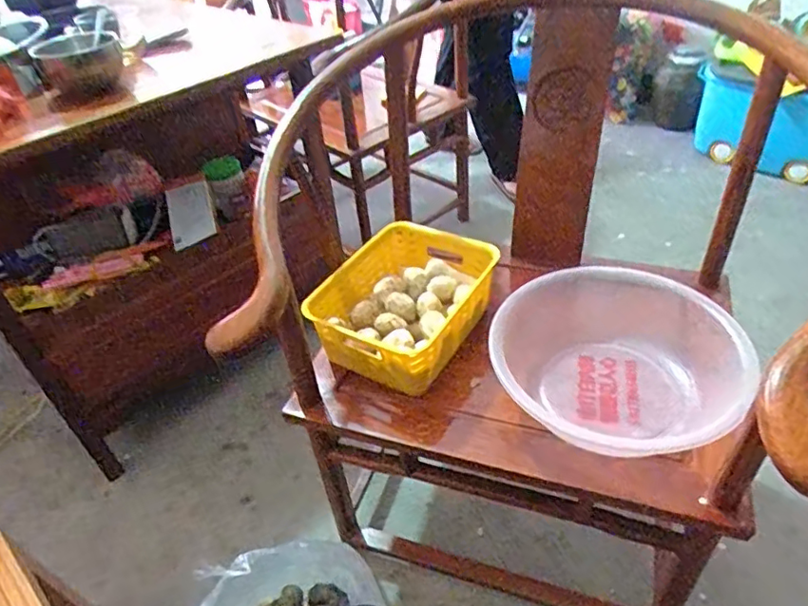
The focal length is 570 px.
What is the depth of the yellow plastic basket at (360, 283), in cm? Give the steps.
Edge pixels: (448, 232), (346, 369)
Physical size ≈ 25.4 cm
Size in pixels = sqrt((448 - 346)^2 + (369 - 232)^2) = 171 px
Distance = focal length * physical size / size in pixels = 570 * 25.4 / 171 = 84.7 cm
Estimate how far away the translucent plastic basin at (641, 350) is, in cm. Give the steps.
Edge pixels: (490, 361), (759, 361)
Physical size ≈ 34.7 cm
Size in pixels = 759 - 490 = 269 px
Distance = focal length * physical size / size in pixels = 570 * 34.7 / 269 = 73.5 cm
